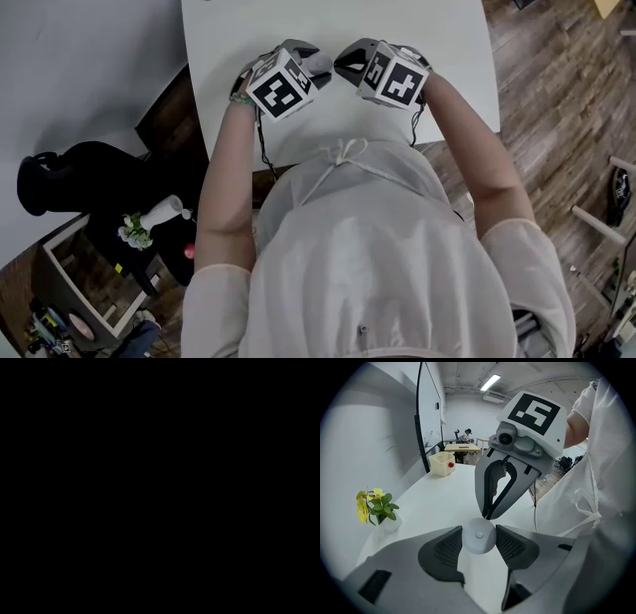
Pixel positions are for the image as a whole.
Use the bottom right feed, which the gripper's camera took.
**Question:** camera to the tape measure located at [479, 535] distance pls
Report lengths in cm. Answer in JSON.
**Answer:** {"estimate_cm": 7.0}

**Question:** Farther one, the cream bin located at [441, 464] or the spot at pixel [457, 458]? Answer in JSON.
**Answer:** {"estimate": "spot at pixel [457, 458]"}

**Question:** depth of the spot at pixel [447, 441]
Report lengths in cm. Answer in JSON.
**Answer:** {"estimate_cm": 227.0}

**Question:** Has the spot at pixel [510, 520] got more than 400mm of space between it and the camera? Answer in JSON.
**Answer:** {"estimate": false}

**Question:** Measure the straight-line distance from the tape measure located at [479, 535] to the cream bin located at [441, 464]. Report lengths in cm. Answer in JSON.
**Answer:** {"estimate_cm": 36.9}

